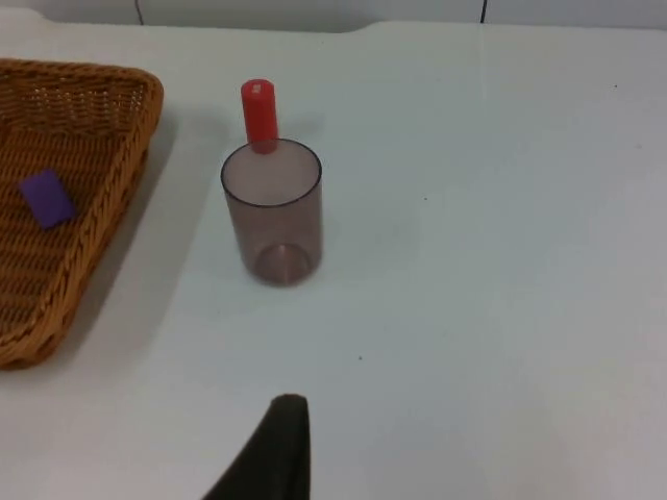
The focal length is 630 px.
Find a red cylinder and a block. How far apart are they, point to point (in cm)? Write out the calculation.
Red cylinder: pixel (258, 111), depth: about 55.6 cm
Block: pixel (47, 198), depth: about 51.1 cm
Difference across the image: about 18.2 cm
Depth difference = 55.6 - 51.1 = 4.5 cm
Straight-line distance = sqrt(difference across the image^2 + depth difference^2) = sqrt(18.2^2 + 4.5^2) = 18.7 cm
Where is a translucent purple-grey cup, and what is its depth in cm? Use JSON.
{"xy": [273, 213], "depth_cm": 41.9}
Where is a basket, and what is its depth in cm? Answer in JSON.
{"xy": [95, 72], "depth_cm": 56.2}
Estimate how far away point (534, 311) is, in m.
0.469
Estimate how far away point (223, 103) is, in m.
0.645
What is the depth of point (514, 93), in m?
0.646
